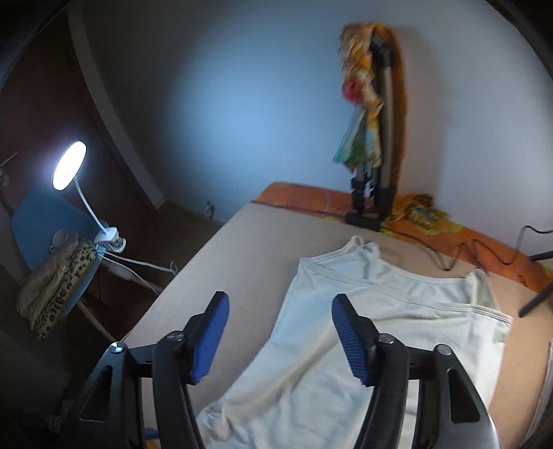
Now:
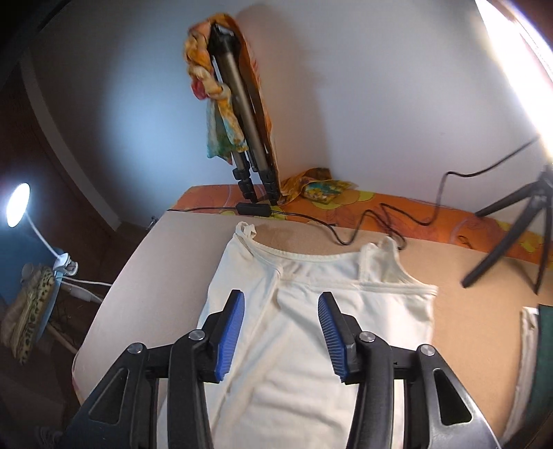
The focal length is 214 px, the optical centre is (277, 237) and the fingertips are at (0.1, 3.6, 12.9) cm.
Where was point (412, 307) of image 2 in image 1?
[499, 331]
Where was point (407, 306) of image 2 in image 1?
[496, 330]
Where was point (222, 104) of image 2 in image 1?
[371, 115]
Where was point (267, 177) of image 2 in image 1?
[386, 195]
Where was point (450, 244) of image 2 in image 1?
[514, 281]
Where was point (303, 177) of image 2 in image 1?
[412, 201]
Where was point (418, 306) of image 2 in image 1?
[502, 331]
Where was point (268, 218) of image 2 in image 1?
[377, 233]
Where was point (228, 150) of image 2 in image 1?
[358, 160]
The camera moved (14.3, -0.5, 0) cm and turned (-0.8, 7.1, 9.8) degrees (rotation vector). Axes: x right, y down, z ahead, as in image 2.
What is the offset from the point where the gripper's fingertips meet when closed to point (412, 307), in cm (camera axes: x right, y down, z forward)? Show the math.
In image 1: (499, 331)
Lens distortion: too large to triangulate
Depth by eye: about 19.0 cm
Right of the camera: about 14.7 cm
Down from the camera: about 7.6 cm
From the fingertips = (right, down, depth) - fingertips = (14.7, 7.6, 19.0) - (0.1, 3.6, 12.9) = (14.6, 4.0, 6.1) cm
Between the fingers? no
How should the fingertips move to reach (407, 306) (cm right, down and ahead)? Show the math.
In image 1: (496, 330)
Lens distortion: too large to triangulate
Depth by eye: about 19.3 cm
Right of the camera: about 14.2 cm
Down from the camera: about 7.5 cm
From the fingertips = (right, down, depth) - fingertips = (14.2, 7.5, 19.3) - (0.1, 3.6, 12.9) = (14.1, 3.9, 6.4) cm
Between the fingers? no
